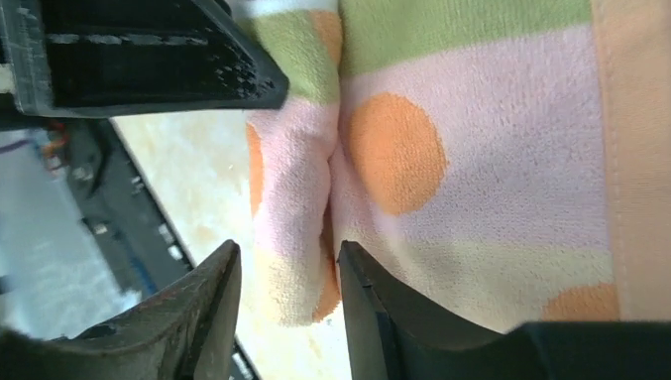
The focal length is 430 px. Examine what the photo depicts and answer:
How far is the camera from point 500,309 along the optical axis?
0.470ft

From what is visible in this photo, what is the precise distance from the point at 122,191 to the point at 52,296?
280 millimetres

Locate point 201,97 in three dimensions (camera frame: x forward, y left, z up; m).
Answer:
(0.147, 0.047, 0.032)

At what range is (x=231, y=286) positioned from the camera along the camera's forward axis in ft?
0.373

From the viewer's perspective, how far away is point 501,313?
0.470 feet

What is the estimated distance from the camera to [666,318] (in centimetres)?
11.7

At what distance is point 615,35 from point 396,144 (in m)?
0.067

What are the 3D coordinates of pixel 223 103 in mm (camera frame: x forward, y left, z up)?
(149, 40, 30)

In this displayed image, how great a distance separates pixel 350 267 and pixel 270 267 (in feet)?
0.180

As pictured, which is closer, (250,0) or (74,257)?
(250,0)

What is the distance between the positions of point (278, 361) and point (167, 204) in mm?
131

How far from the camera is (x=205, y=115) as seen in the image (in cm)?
24.3

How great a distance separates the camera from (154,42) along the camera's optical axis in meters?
0.136

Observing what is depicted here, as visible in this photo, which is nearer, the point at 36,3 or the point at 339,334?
the point at 36,3

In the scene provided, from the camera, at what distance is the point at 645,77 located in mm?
108

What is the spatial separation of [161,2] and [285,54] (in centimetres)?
4.3

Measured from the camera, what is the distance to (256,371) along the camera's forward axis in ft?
0.899

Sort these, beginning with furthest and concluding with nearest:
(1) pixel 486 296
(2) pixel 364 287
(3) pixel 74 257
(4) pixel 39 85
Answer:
(3) pixel 74 257 > (1) pixel 486 296 > (4) pixel 39 85 > (2) pixel 364 287

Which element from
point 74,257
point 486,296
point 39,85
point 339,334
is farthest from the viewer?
point 74,257

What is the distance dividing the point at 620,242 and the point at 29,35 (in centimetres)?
17.5

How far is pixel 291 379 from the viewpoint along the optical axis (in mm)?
251

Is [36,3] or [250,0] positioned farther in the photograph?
[250,0]

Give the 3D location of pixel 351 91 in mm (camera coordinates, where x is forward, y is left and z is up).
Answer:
(162, -6, 37)
